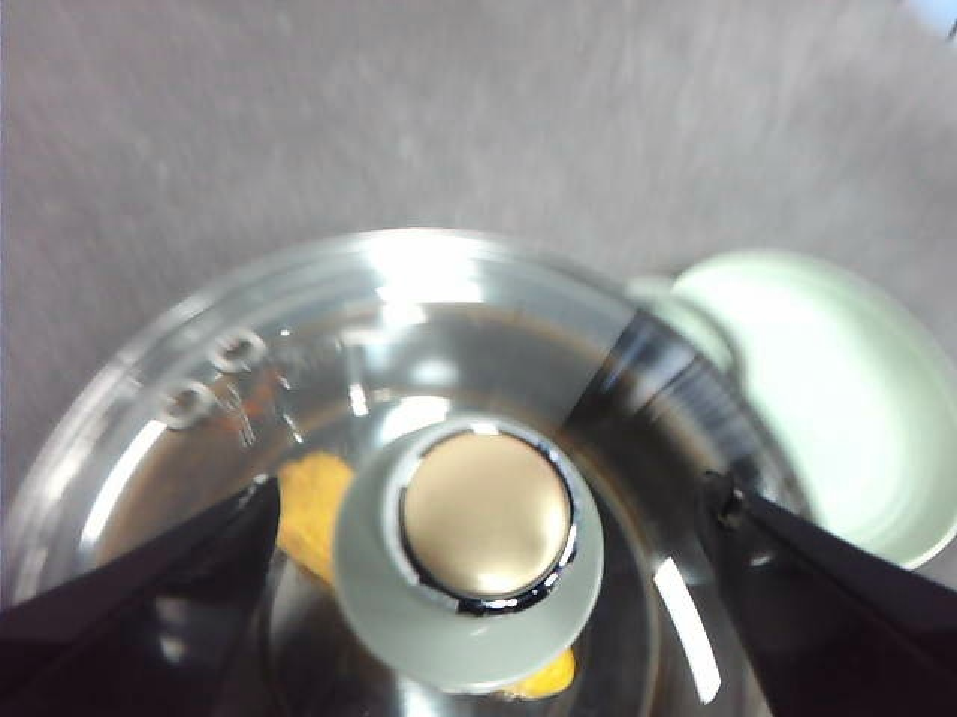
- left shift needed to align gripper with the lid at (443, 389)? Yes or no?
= Yes
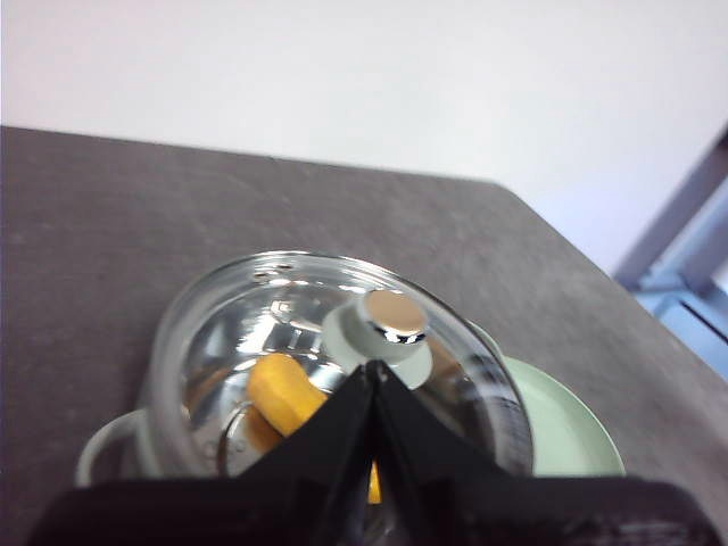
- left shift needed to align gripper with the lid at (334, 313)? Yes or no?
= Yes
